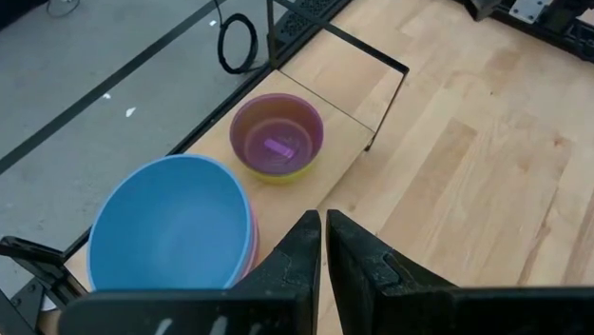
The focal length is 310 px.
Operator: camera to the spot at pixel (132, 105) distance pls
Robot: The spot at pixel (132, 105) sits about 1.55 m away.
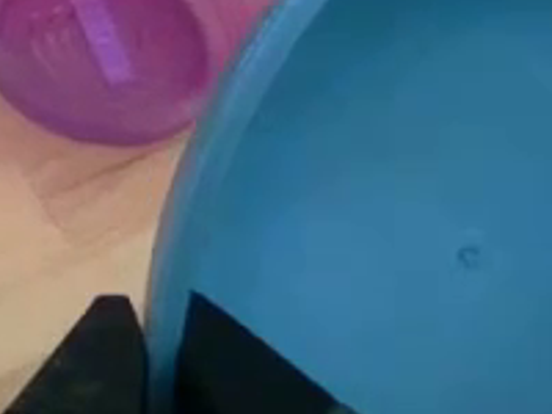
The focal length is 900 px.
Operator: camera to the spot at pixel (495, 393) distance pls
Robot: The spot at pixel (495, 393) sits about 0.16 m away.
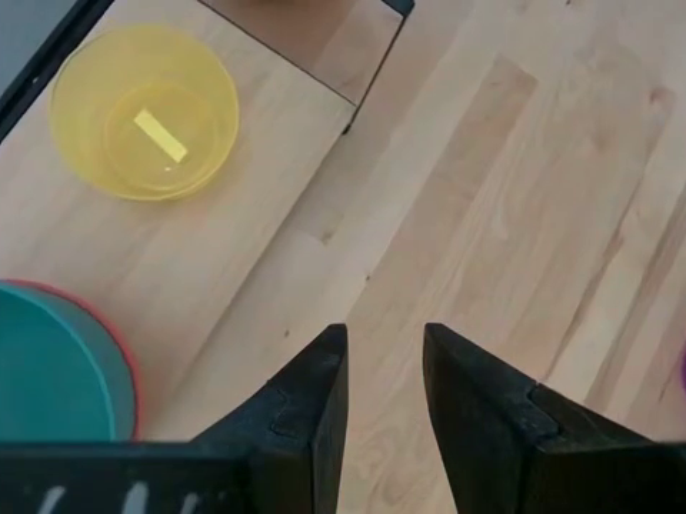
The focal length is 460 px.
Operator: camera to the spot at pixel (659, 313) distance pls
Robot: The spot at pixel (659, 313) sits about 0.45 m away.
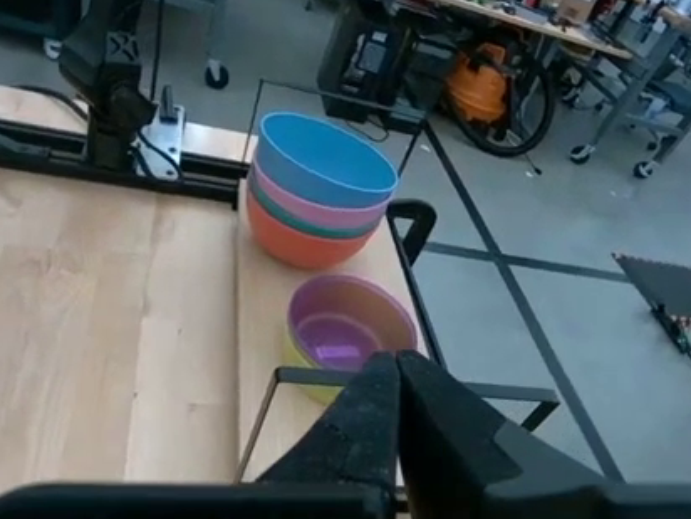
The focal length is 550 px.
Operator: camera to the spot at pixel (245, 68) distance pls
Robot: The spot at pixel (245, 68) sits about 3.05 m away.
